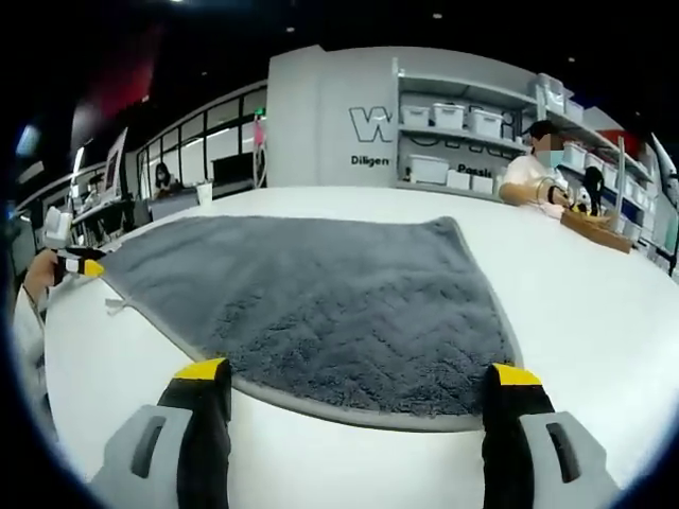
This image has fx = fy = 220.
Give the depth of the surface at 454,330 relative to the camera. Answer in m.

0.146 m, roughly.

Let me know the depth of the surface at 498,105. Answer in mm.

It's 1737 mm away.

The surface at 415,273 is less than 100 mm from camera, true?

nope

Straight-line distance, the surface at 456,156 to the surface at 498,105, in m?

Straight line: 0.939 m.

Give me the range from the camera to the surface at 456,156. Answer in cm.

Looks like 223.0 cm.

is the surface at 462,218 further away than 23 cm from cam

yep

